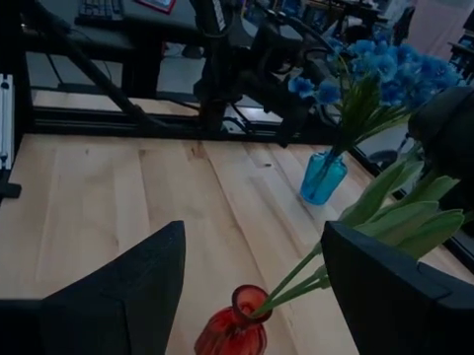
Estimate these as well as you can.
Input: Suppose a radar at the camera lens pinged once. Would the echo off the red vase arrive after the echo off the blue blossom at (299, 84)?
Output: no
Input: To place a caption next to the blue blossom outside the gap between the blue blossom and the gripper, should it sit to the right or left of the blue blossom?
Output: right
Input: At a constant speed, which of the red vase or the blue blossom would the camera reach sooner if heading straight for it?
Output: the red vase
